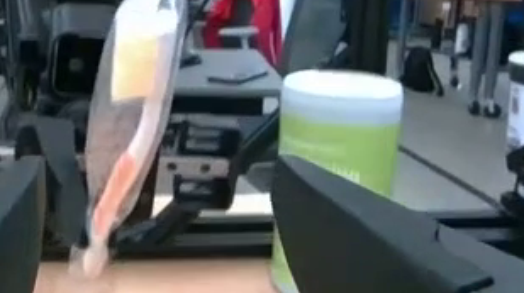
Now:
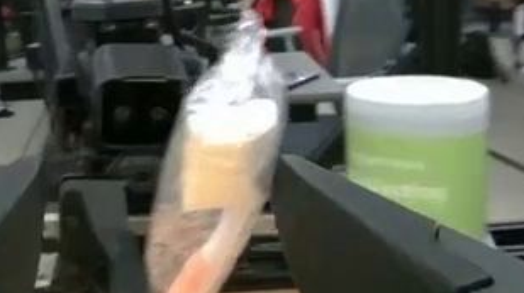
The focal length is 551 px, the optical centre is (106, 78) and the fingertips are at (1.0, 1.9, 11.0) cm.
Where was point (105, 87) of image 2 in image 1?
[62, 39]
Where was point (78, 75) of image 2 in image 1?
[40, 36]
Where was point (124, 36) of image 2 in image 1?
out of view
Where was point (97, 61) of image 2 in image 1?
[56, 18]
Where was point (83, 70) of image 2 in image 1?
[45, 27]
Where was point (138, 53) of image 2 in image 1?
[93, 12]
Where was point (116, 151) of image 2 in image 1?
[68, 98]
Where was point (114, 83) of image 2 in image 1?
[70, 37]
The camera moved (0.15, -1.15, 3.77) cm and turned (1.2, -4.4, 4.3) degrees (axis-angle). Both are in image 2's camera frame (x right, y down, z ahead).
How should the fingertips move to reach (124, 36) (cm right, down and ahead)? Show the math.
Match in image 1: out of view, so can't triangulate
Depth: about 32.3 cm
Right of the camera = (x - centre x) * depth / focal length = (124 - 106) * 32.3 / 551 = 1.1 cm
Down from the camera = (y - centre y) * depth / focal length = (36 - 78) * 32.3 / 551 = -2.5 cm
From the fingertips = (right, down, depth) - fingertips = (1.1, -2.5, 32.3) - (1.0, 1.9, 11.0) = (0.1, -4.4, 21.3) cm
Is that point where the fingertips would close? no
